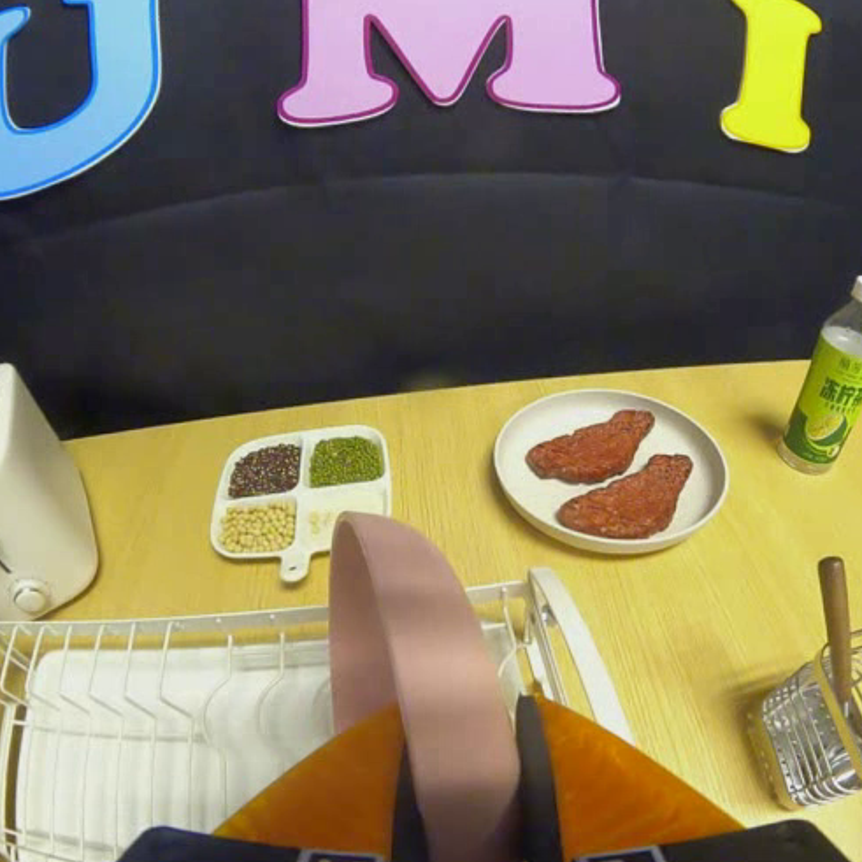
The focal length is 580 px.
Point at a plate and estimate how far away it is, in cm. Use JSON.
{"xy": [587, 406], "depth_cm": 53.8}
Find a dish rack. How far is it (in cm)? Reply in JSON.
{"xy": [127, 718], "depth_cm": 30.3}
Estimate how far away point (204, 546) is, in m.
0.432
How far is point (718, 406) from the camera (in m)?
0.558
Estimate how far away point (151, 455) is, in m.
0.517
